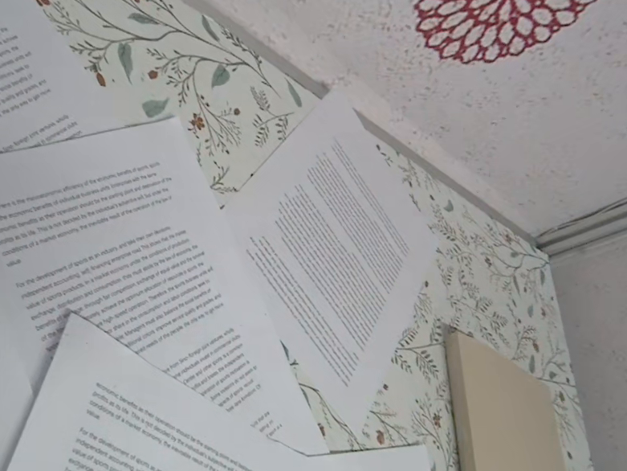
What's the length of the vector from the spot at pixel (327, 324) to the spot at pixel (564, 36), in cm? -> 39.5 centimetres.
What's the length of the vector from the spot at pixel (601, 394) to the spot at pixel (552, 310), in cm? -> 13.1 centimetres.
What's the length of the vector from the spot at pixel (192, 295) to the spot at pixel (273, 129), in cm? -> 19.9 centimetres.
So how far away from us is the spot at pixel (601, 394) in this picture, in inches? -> 34.2 inches.
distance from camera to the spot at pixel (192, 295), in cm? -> 37.5 centimetres.
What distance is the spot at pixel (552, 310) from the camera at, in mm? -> 881 millimetres.
